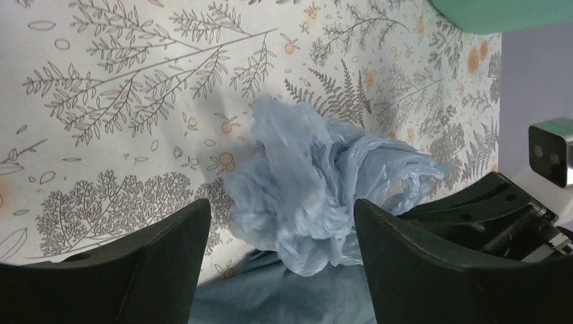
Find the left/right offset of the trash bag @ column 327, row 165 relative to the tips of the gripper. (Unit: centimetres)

2.9cm right

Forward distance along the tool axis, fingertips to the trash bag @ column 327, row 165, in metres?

0.048m

